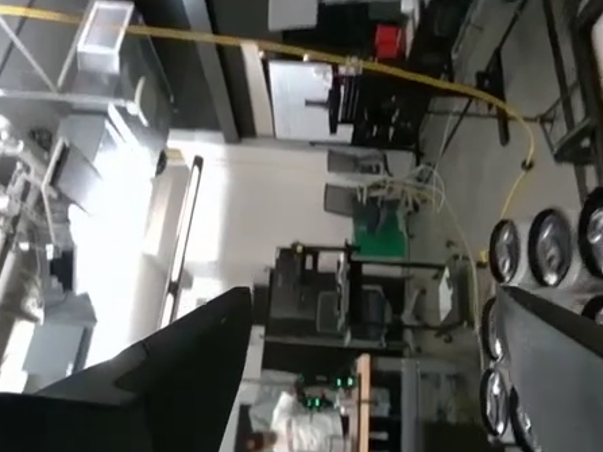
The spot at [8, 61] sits 265 cm from the camera.
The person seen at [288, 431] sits 303 cm from the camera.
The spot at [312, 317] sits 338 cm from the camera.
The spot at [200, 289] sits 410 cm from the camera.
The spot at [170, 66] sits 399 cm from the camera.
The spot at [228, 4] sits 347 cm from the camera.
